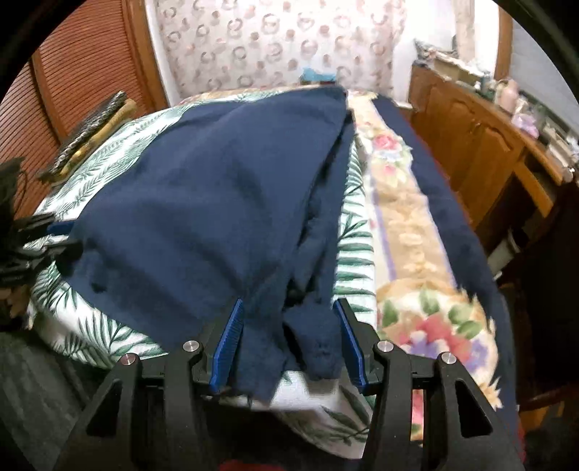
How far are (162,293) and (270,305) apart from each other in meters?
0.09

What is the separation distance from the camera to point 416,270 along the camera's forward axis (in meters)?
0.42

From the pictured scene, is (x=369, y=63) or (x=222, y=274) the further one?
(x=369, y=63)

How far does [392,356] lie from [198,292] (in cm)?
13.2

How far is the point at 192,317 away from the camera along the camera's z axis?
0.480ft

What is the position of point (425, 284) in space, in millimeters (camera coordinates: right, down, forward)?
(271, 74, 394)

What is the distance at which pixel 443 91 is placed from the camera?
1.04 m

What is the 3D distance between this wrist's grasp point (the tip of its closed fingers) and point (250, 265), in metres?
0.04

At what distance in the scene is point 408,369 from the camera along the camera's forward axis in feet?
0.20

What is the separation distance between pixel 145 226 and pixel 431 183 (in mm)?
729

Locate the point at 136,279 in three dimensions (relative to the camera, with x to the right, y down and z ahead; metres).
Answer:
(-0.121, 0.026, 0.150)

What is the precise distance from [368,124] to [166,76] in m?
2.22

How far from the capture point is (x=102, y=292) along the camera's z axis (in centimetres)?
15.3

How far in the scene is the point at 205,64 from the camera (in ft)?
5.11

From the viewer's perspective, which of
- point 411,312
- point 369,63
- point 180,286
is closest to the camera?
point 180,286

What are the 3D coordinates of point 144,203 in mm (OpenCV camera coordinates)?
(-128, -39, 169)

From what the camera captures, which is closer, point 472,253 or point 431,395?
point 431,395

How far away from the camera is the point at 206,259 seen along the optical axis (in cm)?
15.8

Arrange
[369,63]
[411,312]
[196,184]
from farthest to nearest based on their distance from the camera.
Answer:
1. [369,63]
2. [411,312]
3. [196,184]

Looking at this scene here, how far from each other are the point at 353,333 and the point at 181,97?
8.886ft

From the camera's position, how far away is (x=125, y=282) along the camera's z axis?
15.2 centimetres

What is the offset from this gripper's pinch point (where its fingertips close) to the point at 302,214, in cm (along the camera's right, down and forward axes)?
(0.8, -6.0, 3.1)

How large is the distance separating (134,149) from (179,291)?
1.079ft

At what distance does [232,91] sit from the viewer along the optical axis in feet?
4.23

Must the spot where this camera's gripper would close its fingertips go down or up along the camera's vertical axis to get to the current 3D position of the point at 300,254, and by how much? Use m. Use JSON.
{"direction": "up", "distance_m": 0.032}

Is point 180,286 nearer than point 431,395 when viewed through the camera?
No

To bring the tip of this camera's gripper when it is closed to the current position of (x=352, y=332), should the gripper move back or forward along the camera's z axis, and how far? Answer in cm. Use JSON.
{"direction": "back", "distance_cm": 4.1}
